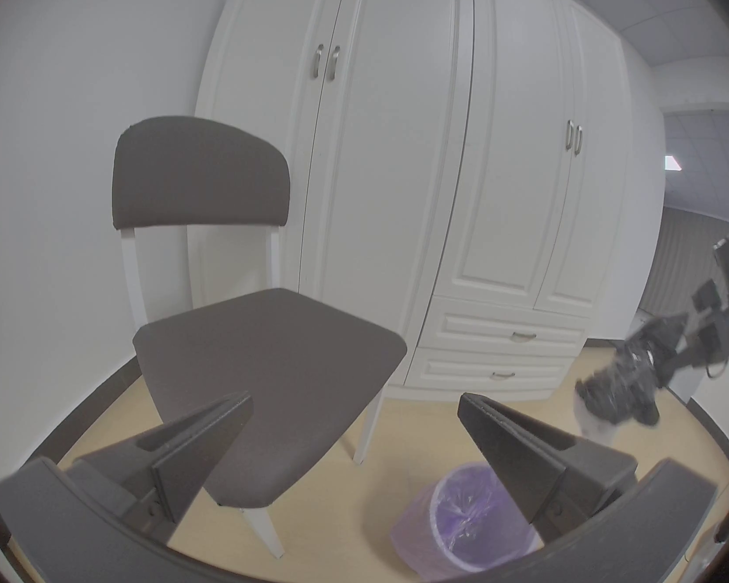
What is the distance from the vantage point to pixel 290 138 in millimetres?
514

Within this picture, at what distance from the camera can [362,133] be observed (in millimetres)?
515

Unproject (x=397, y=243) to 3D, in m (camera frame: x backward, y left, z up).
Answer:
(-0.622, -0.092, 0.133)

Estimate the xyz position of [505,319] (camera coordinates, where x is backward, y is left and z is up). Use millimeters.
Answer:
(-705, -480, -97)

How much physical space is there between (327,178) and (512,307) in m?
0.71

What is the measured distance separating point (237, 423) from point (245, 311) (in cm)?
38.6

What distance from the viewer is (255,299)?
1.543ft

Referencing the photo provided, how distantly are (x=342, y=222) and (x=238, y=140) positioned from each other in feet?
1.06

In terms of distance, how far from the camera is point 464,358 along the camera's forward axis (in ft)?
2.51

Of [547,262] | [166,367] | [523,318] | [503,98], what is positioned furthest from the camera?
[523,318]

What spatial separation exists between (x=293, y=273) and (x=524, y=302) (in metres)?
0.76

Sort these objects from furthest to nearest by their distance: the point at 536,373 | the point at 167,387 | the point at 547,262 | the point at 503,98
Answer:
the point at 536,373 → the point at 547,262 → the point at 503,98 → the point at 167,387

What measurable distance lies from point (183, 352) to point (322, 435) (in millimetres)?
232

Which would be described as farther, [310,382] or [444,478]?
[444,478]

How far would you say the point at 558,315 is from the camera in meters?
0.71

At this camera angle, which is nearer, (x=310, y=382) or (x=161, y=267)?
(x=310, y=382)

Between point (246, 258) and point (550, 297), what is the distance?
40.61 inches

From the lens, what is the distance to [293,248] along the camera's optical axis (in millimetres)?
624

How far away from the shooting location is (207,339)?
1.009 ft

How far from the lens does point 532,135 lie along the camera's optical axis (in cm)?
50.1

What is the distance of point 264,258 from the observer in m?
0.62

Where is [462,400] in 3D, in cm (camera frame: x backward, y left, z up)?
(-9.1, -4.4, -4.8)

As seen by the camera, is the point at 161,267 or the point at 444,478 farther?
the point at 161,267
